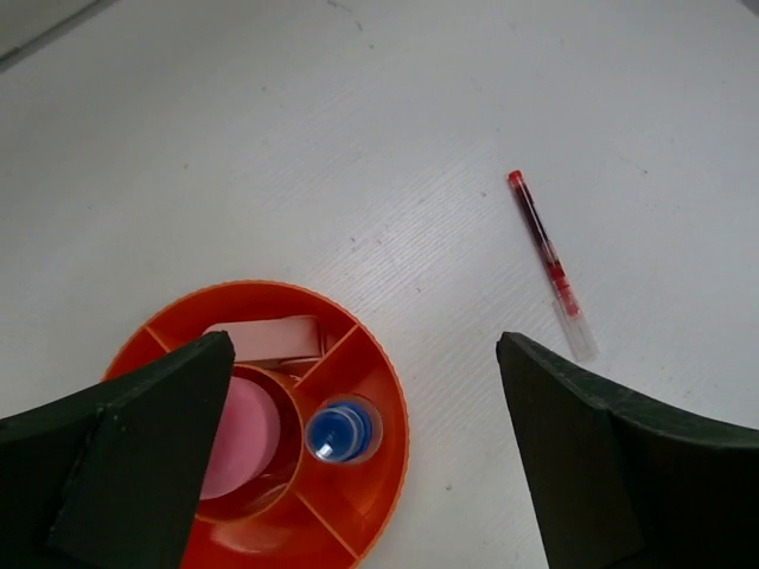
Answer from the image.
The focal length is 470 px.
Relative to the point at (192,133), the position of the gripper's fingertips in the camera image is lower.
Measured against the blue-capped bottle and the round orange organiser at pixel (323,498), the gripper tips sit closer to the blue-capped bottle.
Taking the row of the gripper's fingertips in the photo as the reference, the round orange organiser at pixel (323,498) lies below it.
